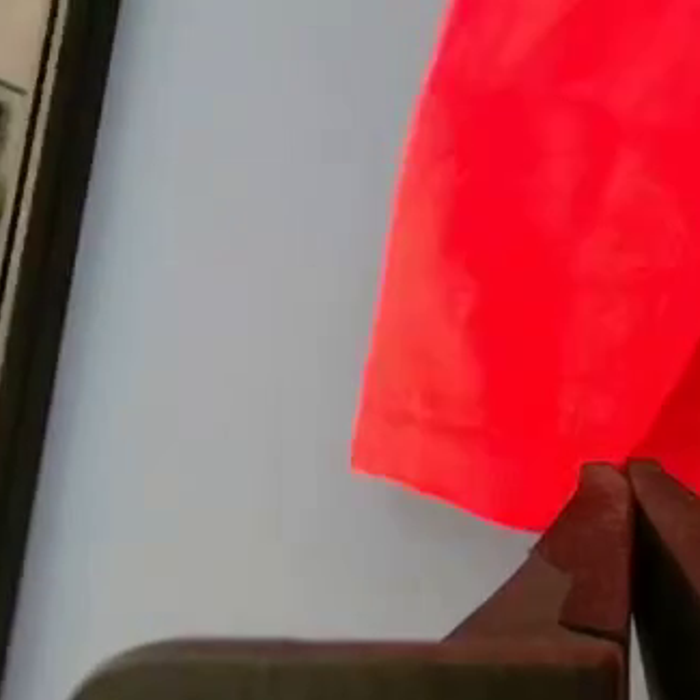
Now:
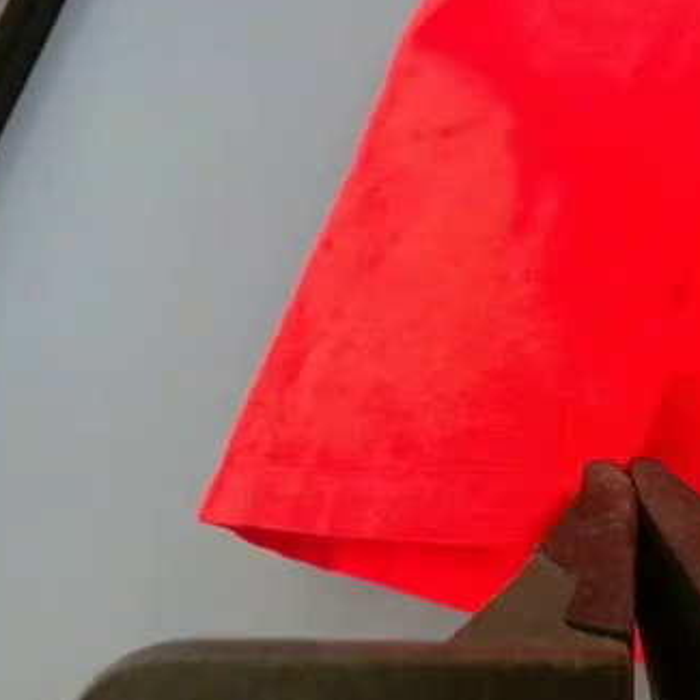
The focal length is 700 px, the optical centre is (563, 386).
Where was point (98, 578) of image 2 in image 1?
[292, 535]
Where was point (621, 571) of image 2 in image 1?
on the gripper
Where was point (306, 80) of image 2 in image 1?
out of view
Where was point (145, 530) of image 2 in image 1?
[328, 481]
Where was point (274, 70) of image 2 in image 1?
out of view
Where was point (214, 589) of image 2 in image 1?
[411, 532]
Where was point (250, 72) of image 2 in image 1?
out of view
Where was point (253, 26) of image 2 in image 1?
out of view
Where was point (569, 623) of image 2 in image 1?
on the gripper
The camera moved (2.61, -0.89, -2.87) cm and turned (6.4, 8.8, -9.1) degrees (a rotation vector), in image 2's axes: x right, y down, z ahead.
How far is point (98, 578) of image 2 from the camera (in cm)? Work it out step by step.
Match in image 1: (292, 535)
Lens distortion: too large to triangulate
Estimated depth ≈ 22.0 cm
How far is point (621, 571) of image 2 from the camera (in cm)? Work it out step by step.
Match in image 1: it moves with the camera, so can't triangulate
Estimated depth ≈ 7.1 cm
